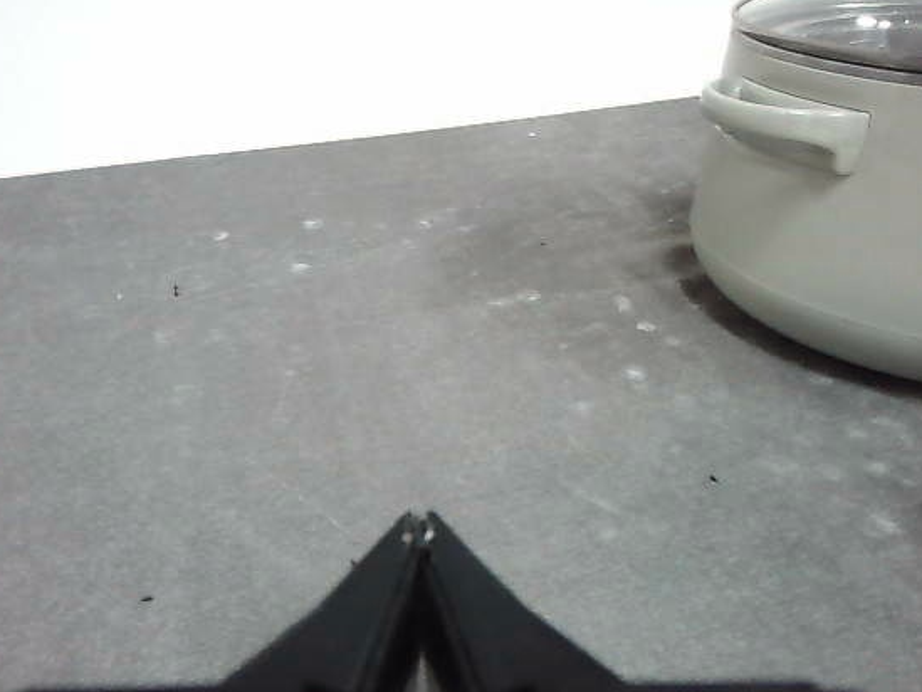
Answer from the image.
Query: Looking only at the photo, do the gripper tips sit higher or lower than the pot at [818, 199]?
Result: lower
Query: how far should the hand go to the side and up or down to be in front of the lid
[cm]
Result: right by 25.6, then up by 11.1
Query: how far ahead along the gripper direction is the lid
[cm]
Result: 34.5
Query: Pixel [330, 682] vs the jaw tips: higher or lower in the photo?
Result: lower
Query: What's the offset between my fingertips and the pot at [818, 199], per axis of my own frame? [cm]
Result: right by 16.7, then up by 3.2, then forward by 21.2
